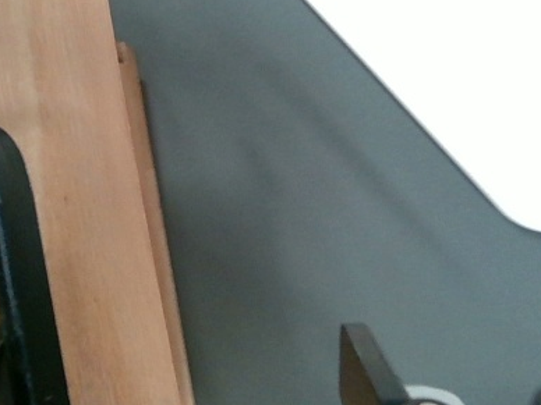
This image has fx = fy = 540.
From the hand camera, give the handle @ (16, 276)'s vertical offset from the gripper centerline. Roughly is fine. Answer in a sentence. Viewed through the wrist-mounted camera, the handle @ (16, 276) is displaced vertically from the gripper's boresight by 3 cm up.
sideways offset the handle @ (16, 276) vs gripper
Roughly is fine. Answer in a sentence. Seen from the wrist camera, the handle @ (16, 276) is offset from the fingertips by 4 cm to the left.
what depth is the handle @ (16, 276) at
Roughly is fine. Answer in a sentence. The handle @ (16, 276) is at a depth of 12 cm.
